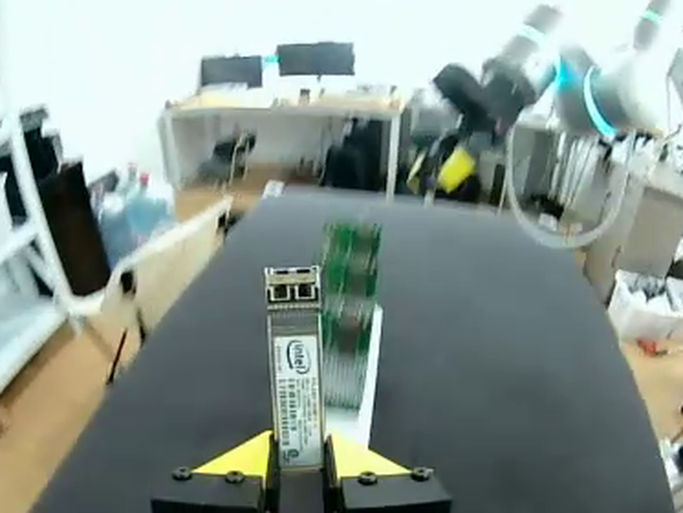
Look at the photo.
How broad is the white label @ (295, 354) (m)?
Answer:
0.013 m
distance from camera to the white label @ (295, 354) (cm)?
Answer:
11.0 cm
